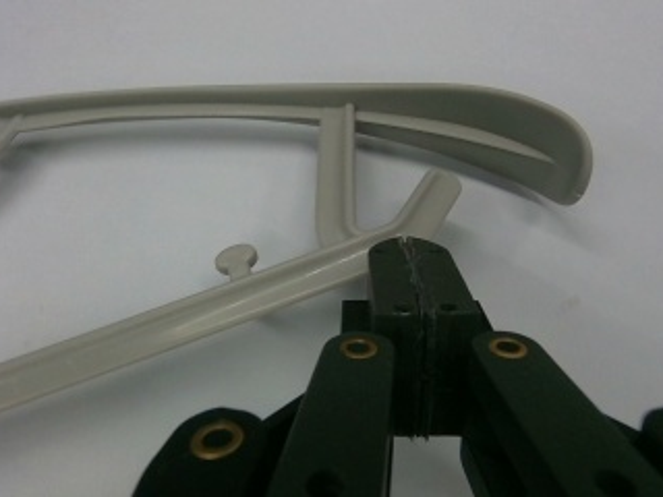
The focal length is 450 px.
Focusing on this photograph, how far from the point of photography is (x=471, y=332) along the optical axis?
7.2 cm

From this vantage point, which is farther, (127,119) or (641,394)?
(127,119)

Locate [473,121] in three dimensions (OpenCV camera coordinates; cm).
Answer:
(4.1, -3.6, 12.5)

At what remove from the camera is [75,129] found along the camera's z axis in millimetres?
153

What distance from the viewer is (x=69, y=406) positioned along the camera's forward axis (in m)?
0.115

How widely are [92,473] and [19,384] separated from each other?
3.3cm

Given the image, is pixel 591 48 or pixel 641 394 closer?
pixel 641 394

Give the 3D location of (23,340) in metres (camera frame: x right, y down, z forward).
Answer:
(-0.080, 0.024, 0.124)

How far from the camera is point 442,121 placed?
0.130 m

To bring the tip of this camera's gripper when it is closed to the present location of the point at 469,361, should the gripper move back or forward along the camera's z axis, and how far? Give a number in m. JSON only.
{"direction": "back", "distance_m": 0.043}

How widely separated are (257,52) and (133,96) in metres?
0.051

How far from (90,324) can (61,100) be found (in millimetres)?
67

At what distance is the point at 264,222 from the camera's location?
127 millimetres

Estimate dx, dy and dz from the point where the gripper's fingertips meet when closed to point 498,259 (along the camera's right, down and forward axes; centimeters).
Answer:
(3.0, -0.3, 1.3)

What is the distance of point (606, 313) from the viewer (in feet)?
0.379

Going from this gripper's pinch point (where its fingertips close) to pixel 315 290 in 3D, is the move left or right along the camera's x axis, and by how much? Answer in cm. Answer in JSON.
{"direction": "left", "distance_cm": 2.1}

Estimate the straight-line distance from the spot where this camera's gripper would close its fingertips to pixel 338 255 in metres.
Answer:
0.022

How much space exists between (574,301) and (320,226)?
72mm

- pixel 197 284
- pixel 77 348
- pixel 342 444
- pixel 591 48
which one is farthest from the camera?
pixel 591 48

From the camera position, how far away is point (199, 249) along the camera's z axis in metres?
0.133

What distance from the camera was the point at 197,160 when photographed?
147mm

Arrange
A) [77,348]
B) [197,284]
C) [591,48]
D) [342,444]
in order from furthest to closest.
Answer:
[591,48] → [197,284] → [77,348] → [342,444]

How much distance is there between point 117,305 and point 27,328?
0.076ft

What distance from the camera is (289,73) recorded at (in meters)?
0.162

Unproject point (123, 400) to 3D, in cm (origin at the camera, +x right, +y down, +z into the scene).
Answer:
(-5.0, 3.7, 11.4)

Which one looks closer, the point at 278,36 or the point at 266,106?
the point at 266,106
